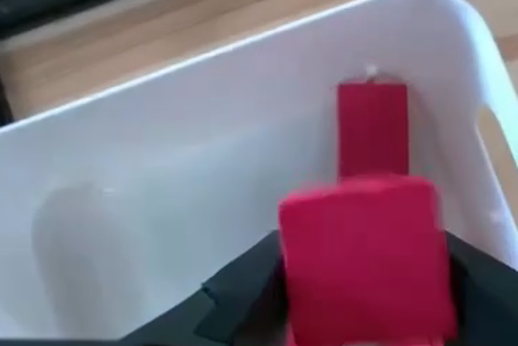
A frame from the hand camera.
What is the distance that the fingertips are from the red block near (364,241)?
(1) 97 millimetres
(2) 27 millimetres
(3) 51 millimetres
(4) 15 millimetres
2
